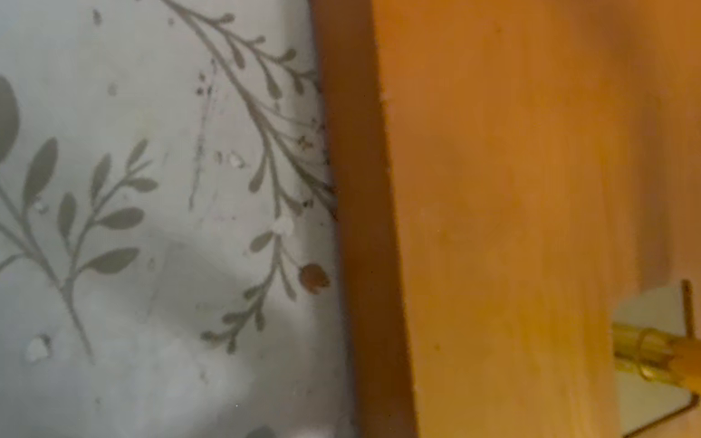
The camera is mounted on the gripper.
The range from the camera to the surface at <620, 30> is 120 millimetres.
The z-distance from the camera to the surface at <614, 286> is 118 millimetres.
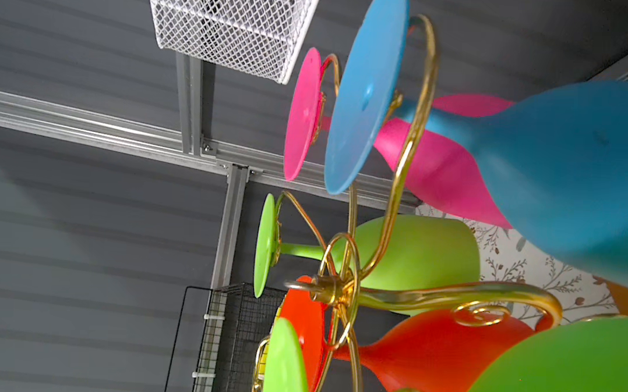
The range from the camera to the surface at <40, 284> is 630 millimetres.
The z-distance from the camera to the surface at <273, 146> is 737 millimetres.
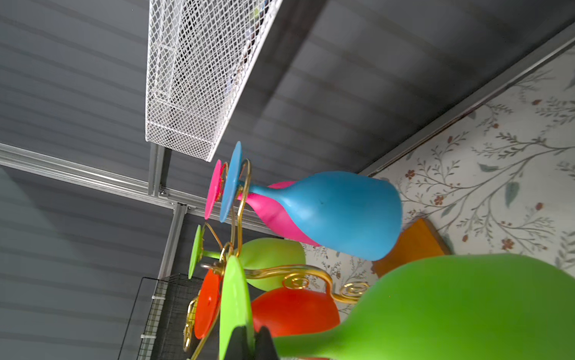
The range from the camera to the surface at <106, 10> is 341 millimetres.
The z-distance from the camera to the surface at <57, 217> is 624 millimetres.
